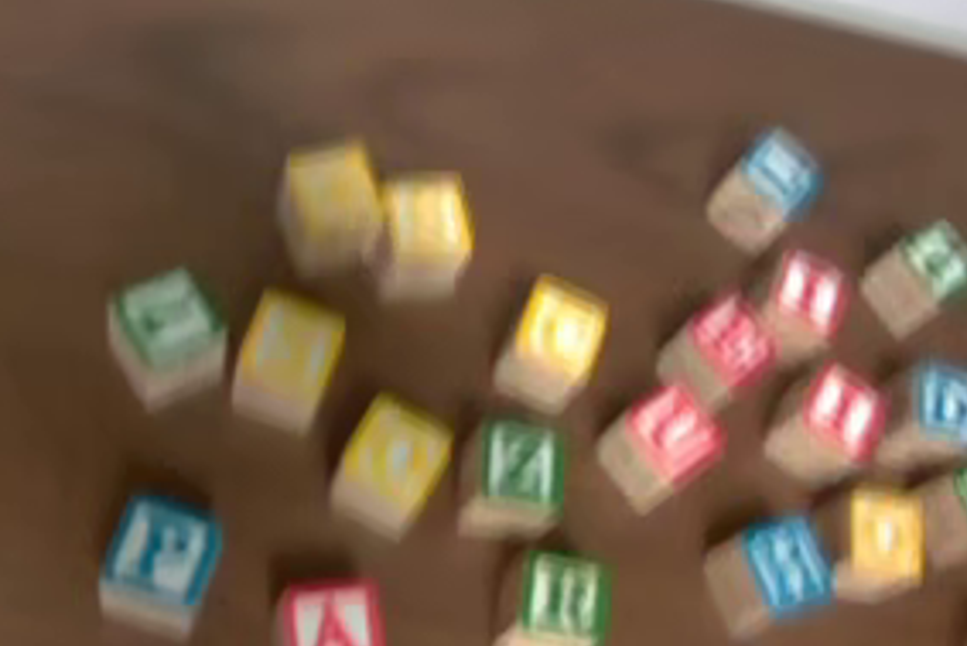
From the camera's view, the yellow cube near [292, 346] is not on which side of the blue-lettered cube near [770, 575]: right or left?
Right
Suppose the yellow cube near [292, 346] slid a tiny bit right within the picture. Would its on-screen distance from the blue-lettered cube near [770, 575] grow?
No
